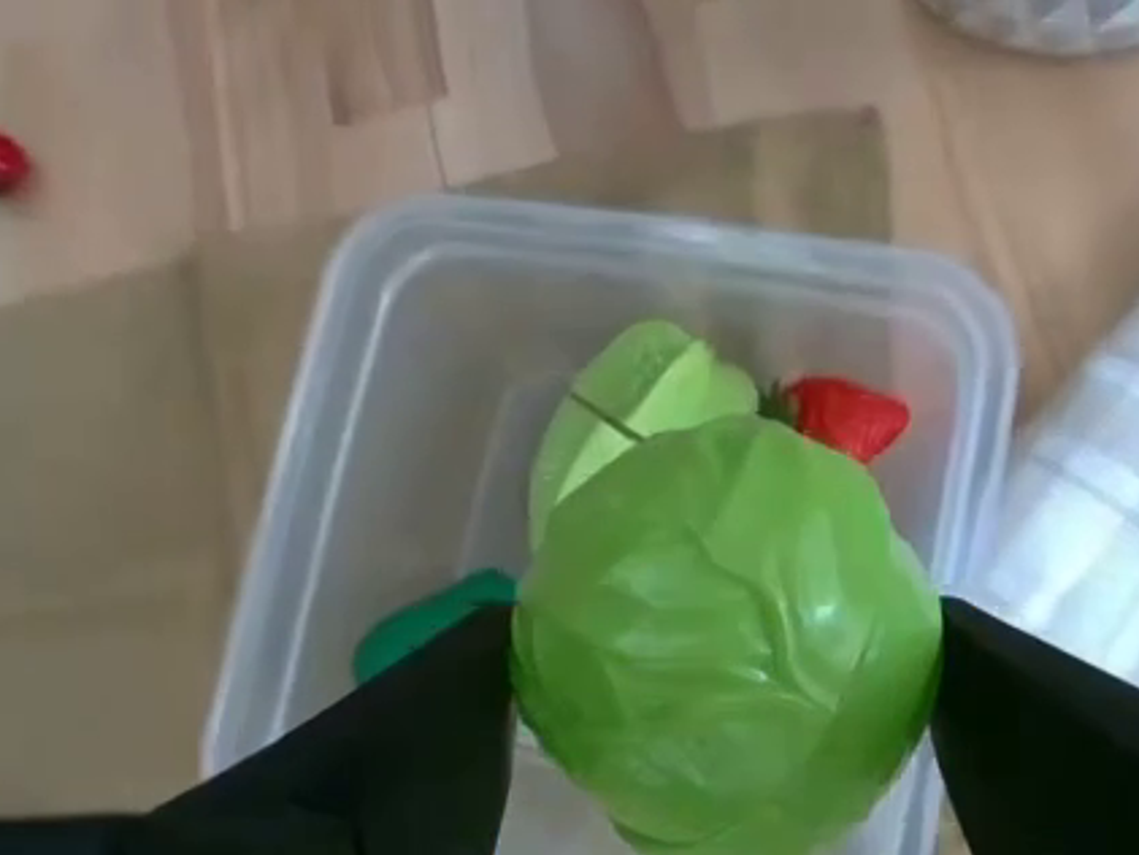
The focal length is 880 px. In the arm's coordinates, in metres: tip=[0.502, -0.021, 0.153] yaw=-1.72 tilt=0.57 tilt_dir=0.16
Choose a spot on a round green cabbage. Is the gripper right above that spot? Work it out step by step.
Round green cabbage: pixel (726, 645)
Where the gripper would land: (732, 638)
Gap right in the picture ≈ 0.001 m
Gap up in the picture ≈ -0.001 m
Picture right, in the arm's axes = (cos(yaw), sin(yaw)) = (cos(-1.72), sin(-1.72)) = (-0.149, -0.989)
Picture up, in the arm's axes = (-sin(yaw), cos(yaw)) = (0.989, -0.149)
Move = gap right · picture right + gap up · picture up = 0.001 · (-0.149, -0.989) + (-0.001) · (0.989, -0.149) = (-0.001, -0.001) m
Target = tip + move = (0.502, -0.021) + (-0.001, -0.001) = (0.501, -0.022) m
Length of the move = √((-0.001)² + (-0.001)²) = 0.001 m
Lined up (within 0.02 m)? 0.001 < 0.02, so yes
